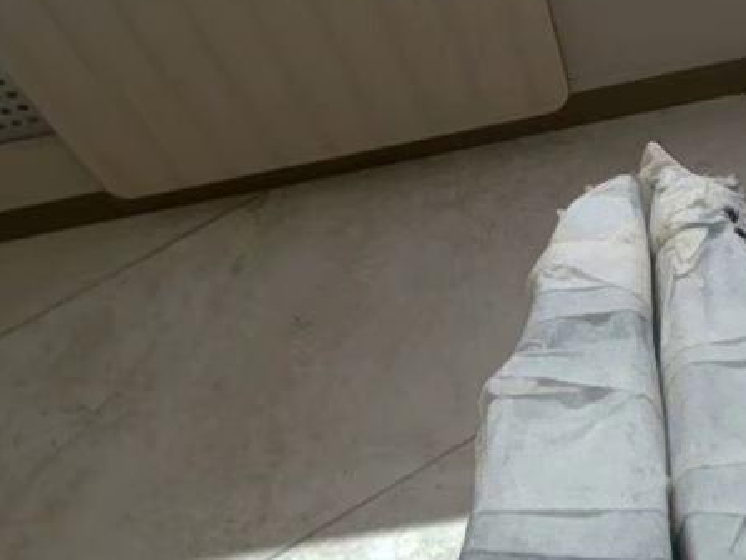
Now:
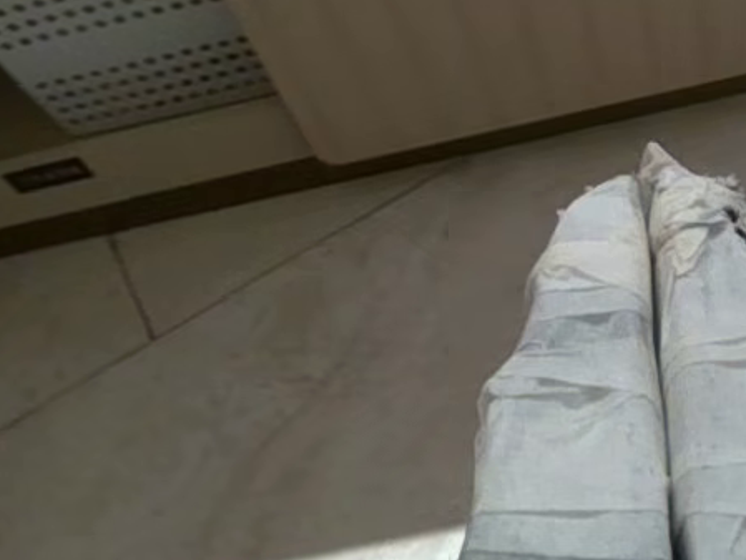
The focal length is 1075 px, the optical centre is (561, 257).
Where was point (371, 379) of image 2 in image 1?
[140, 411]
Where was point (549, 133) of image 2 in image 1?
[343, 171]
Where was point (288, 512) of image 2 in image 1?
[43, 540]
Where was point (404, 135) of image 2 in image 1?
[190, 172]
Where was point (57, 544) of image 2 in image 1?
out of view
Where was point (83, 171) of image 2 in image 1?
out of view
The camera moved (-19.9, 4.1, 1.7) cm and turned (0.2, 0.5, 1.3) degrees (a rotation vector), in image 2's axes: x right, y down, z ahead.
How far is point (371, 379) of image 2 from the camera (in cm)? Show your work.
In image 1: (140, 411)
Lens distortion: small
Without the rotation = (140, 411) rotated by (-0.2, -0.5, -1.3) degrees = (133, 425)
Parallax in x = 133 - 371 = -238 px
Pixels from centre = 133 - 561 = -428 px
Depth = (focal length * move right - pixels from centre * move ahead) / parallax = (1075 * (-19.9) - (-428) * 1.7) / (-238) = (-21392.5 - (-727.6)) / (-238) = -20664.9 / (-238) = 86.8 cm
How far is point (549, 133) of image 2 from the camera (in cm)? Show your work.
In image 1: (343, 171)
Lens distortion: small
Without the rotation = (343, 171) rotated by (-0.2, -0.5, -1.3) degrees = (331, 180)
Parallax in x = 331 - 549 = -218 px
Pixels from centre = 331 - 561 = -230 px
Depth = (focal length * move right - pixels from centre * move ahead) / parallax = (1075 * (-19.9) - (-230) * 1.7) / (-218) = (-21392.5 - (-391)) / (-218) = -21001.5 / (-218) = 96.3 cm
